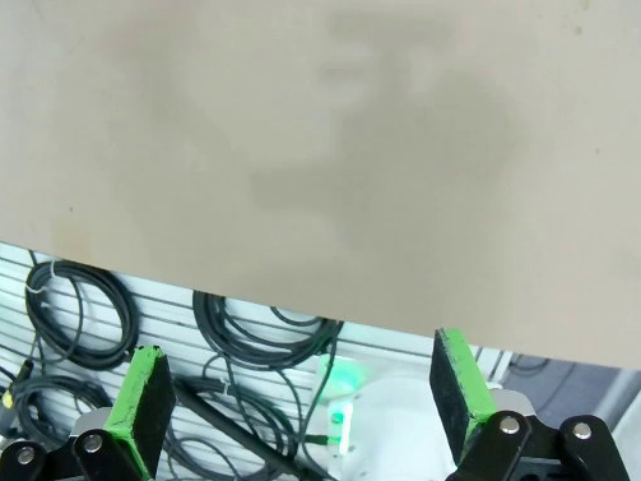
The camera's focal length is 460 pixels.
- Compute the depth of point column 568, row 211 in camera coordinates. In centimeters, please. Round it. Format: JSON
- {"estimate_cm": 32}
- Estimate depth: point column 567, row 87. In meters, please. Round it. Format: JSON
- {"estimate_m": 0.28}
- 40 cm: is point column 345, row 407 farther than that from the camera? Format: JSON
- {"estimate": true}
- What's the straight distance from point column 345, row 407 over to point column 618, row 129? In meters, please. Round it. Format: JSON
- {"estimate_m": 0.44}
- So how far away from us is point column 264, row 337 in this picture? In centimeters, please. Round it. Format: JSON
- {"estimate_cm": 56}
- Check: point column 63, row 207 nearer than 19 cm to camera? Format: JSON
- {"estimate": false}
